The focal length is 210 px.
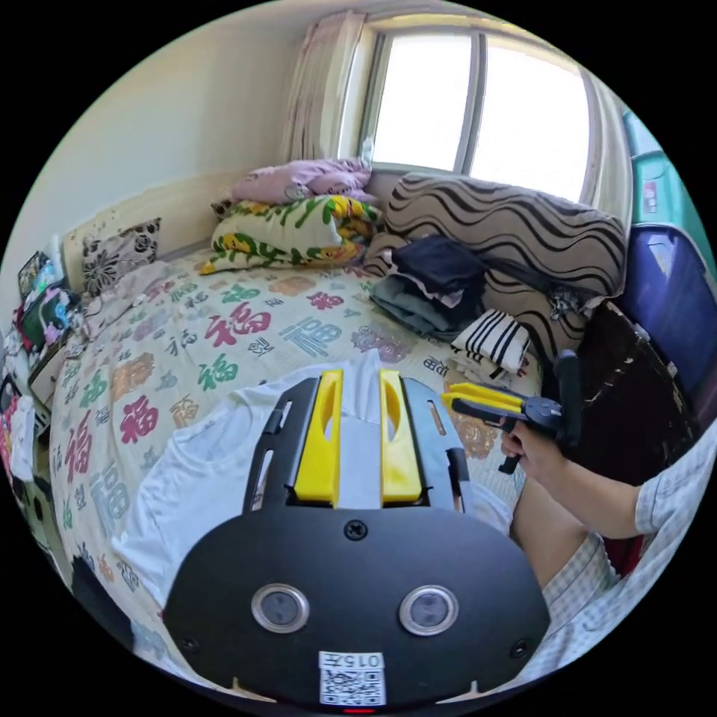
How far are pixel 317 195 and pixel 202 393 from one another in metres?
0.940

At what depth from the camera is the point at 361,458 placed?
0.351m

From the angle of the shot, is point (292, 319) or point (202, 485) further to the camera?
point (292, 319)

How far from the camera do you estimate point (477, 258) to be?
1.851 ft

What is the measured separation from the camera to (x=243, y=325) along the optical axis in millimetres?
563

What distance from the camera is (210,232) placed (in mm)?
1129

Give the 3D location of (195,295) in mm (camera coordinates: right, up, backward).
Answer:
(-685, 295, -677)

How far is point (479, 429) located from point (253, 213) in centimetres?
127.1

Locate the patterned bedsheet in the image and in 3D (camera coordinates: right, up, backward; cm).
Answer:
(224, 328), at (-40.9, 11.3, -54.5)

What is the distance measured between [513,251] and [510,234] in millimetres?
61

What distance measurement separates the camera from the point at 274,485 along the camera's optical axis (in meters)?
0.061

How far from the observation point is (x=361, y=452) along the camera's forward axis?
1.174 ft

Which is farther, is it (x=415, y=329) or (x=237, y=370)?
(x=415, y=329)

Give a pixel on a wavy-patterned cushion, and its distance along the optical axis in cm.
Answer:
(523, 216), 48.7 cm

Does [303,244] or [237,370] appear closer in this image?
[237,370]

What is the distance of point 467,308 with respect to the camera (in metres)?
0.617

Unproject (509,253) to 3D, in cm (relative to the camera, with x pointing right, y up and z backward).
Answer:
(53.9, 41.1, -58.3)

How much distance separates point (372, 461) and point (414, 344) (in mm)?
361

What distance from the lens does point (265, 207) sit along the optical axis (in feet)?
2.656

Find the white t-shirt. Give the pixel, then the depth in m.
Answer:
(187, 470), 0.276 m
